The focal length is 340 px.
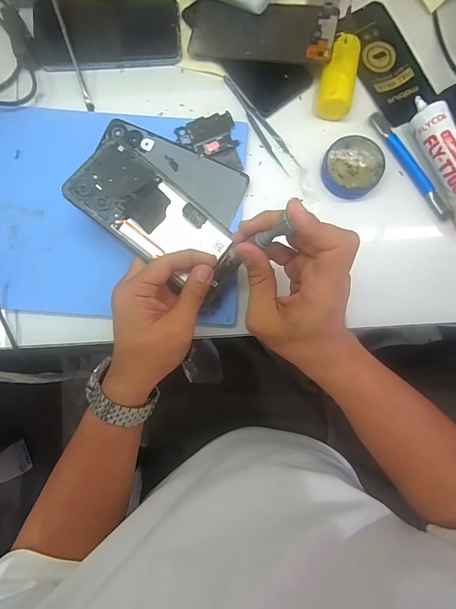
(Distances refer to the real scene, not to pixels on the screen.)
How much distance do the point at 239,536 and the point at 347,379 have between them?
5.92 inches

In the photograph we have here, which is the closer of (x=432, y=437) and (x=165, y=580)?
(x=165, y=580)

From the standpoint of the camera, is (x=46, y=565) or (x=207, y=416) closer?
(x=46, y=565)

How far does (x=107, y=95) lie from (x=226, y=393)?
0.410m

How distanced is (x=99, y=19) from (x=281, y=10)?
38.2 cm

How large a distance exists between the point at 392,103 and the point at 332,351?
304mm

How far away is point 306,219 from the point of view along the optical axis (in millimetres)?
226

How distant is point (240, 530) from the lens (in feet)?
0.885

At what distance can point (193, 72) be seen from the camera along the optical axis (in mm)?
386

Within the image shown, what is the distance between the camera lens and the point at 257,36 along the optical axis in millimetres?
368

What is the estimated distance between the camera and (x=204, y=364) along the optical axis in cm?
52.7

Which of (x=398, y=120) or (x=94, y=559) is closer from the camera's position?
(x=94, y=559)

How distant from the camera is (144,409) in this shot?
1.054ft

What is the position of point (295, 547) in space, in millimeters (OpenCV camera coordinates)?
(51, 185, 259)

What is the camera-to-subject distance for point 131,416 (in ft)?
1.019

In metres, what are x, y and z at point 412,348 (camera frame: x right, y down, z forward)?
(0.424, 0.100, 0.787)

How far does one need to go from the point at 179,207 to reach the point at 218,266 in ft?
0.219

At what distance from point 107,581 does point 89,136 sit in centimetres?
40.5

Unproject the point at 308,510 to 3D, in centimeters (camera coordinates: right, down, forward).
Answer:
(7.3, 18.5, 30.7)

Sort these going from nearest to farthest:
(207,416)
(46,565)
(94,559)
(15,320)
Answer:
(94,559), (46,565), (15,320), (207,416)

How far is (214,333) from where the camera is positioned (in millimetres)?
353

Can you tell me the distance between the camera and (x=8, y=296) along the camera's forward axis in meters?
0.347

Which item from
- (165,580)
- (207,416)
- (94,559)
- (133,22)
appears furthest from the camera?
(133,22)
